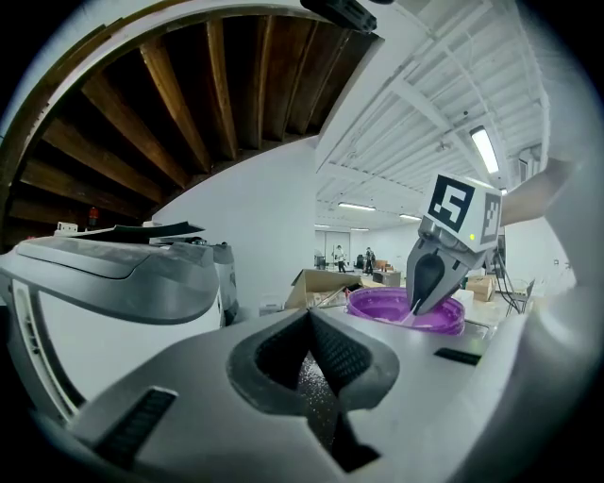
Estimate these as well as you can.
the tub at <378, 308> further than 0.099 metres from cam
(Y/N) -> Y
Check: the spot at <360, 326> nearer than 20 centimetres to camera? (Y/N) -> Y
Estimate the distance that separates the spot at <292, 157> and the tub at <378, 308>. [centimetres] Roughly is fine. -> 165 centimetres
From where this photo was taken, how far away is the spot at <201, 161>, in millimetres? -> 951 millimetres
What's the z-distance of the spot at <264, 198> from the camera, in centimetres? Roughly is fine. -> 138 centimetres
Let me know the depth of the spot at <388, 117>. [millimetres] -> 1197 millimetres
